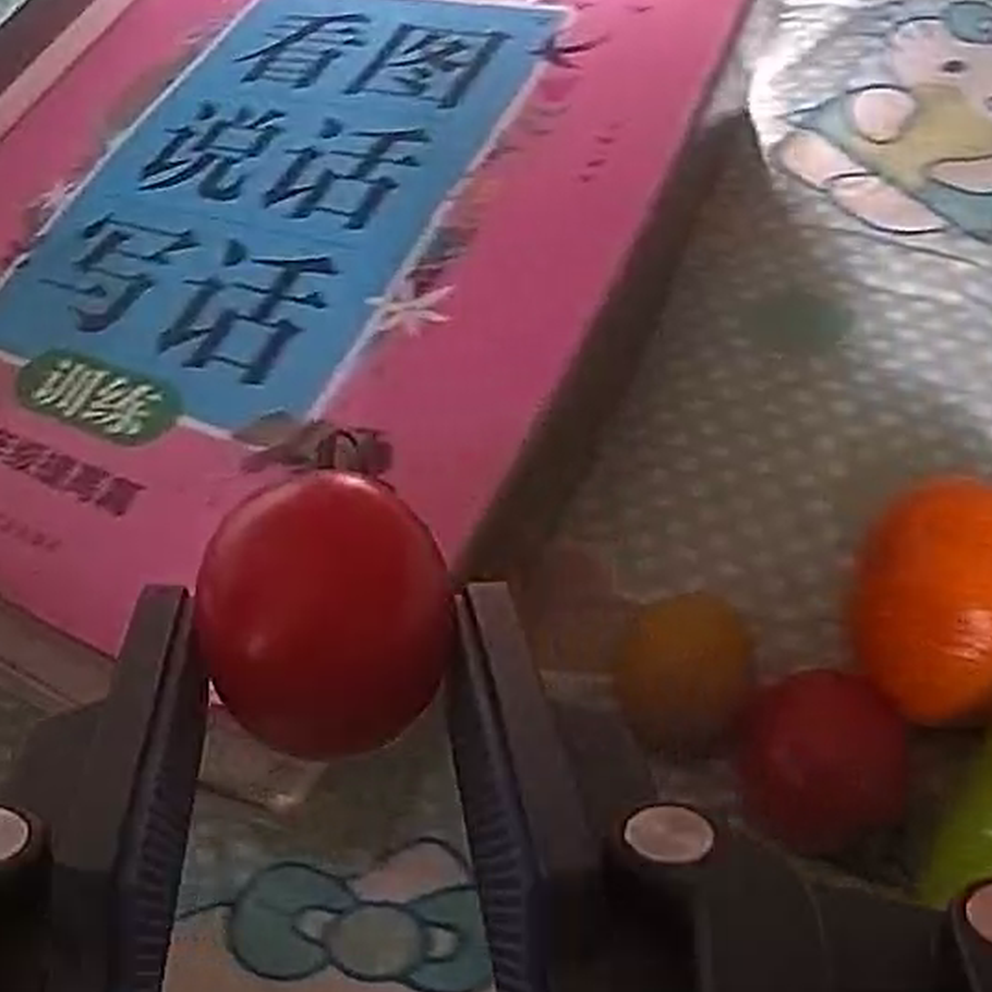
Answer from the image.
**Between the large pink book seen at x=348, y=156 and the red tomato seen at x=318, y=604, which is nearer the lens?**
Should be the red tomato.

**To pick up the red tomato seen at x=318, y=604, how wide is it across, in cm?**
Around 2.6 cm, I'd say.

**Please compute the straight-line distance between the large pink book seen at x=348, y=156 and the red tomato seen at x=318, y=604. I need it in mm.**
That's roughly 205 mm.

